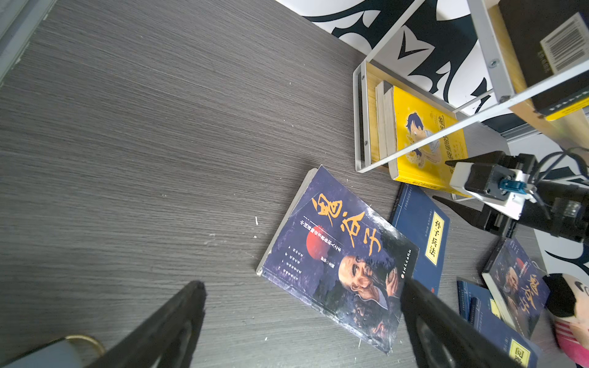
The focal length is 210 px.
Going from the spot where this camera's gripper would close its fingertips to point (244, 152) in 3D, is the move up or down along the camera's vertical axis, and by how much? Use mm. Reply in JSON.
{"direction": "up", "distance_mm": 82}

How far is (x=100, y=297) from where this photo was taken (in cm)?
17.7

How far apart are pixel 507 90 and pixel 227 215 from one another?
11.59 inches

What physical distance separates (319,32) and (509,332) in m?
0.648

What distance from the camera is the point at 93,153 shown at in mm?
202

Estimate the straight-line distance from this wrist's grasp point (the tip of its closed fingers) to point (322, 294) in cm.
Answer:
18.5

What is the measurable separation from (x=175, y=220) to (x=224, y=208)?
0.164 ft

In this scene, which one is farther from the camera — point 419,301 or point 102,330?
point 102,330

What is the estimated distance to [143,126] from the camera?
228mm

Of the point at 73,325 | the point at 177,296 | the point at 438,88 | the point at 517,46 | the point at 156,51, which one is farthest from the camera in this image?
the point at 438,88

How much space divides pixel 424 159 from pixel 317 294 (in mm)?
259

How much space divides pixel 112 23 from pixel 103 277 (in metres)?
0.265

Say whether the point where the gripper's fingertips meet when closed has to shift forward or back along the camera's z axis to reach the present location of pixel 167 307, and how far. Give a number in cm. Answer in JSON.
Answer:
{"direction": "back", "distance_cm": 2.3}

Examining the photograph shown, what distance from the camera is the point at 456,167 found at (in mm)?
253

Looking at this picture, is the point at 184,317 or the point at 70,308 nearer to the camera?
the point at 184,317

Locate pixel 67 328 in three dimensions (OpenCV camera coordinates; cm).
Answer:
(-18.5, 11.3, 16.4)

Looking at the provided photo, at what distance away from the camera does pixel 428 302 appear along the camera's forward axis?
0.258 feet

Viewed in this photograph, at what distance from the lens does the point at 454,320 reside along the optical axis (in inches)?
2.74

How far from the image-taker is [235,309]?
22.0cm

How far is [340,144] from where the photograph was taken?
0.356 metres

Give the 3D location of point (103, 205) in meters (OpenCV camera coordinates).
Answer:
(-0.186, 0.025, 0.194)

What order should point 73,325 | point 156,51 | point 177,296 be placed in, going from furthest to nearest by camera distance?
point 156,51
point 73,325
point 177,296

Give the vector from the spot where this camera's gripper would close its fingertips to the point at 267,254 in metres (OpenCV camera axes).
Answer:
(-0.038, 0.034, 0.145)

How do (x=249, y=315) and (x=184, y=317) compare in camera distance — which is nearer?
(x=184, y=317)

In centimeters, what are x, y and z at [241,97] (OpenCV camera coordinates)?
(-8.4, -10.6, 29.4)

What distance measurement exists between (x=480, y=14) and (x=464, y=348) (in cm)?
28.8

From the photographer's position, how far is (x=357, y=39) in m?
0.472
